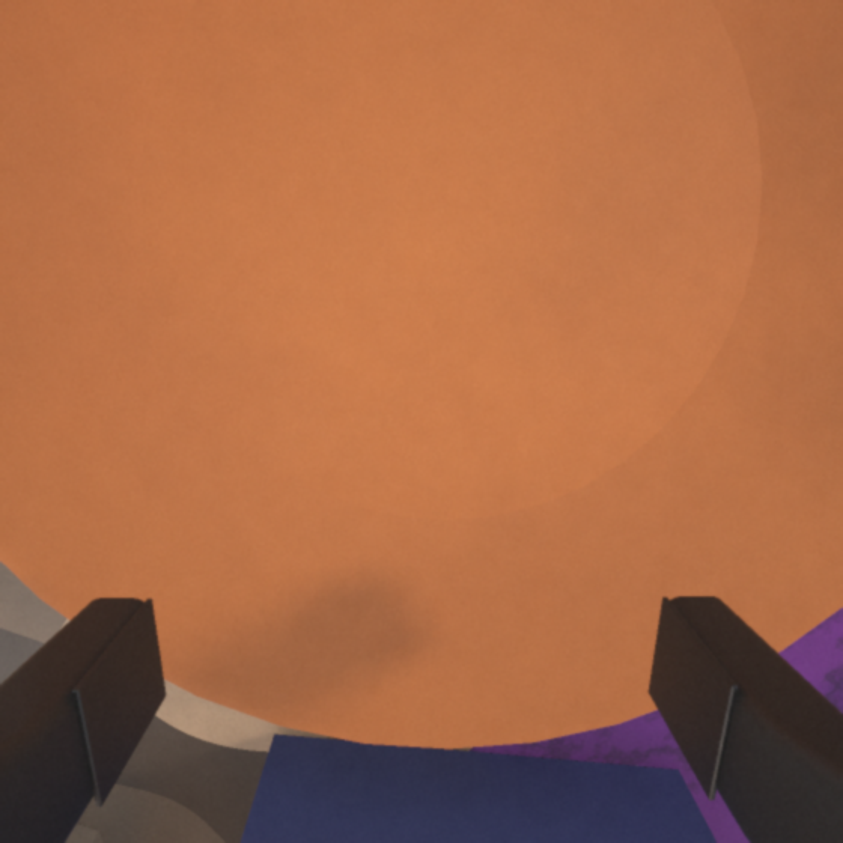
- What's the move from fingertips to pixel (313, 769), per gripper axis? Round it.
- Left 3 cm; down 7 cm; forward 4 cm
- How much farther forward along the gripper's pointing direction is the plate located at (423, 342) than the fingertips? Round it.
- 4 cm
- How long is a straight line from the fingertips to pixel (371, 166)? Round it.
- 9 cm
